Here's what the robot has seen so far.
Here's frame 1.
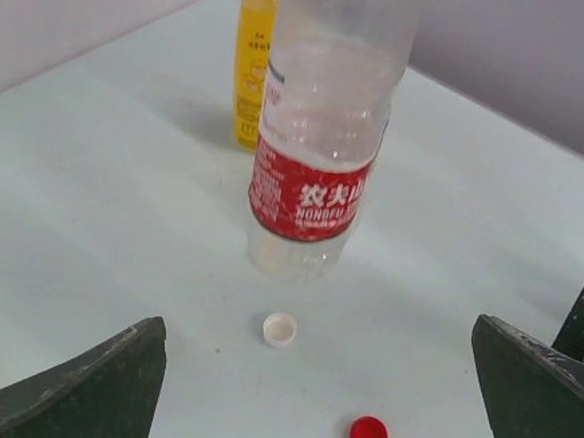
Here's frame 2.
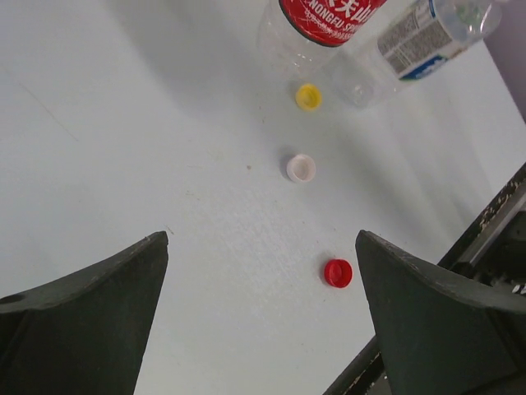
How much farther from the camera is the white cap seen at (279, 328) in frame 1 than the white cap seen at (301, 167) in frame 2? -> 5.3 inches
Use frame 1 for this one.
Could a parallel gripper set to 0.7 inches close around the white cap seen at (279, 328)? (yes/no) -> no
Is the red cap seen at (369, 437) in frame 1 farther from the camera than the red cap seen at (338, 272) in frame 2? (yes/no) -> yes
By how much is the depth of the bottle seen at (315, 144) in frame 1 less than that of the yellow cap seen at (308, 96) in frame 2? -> 5.5 inches
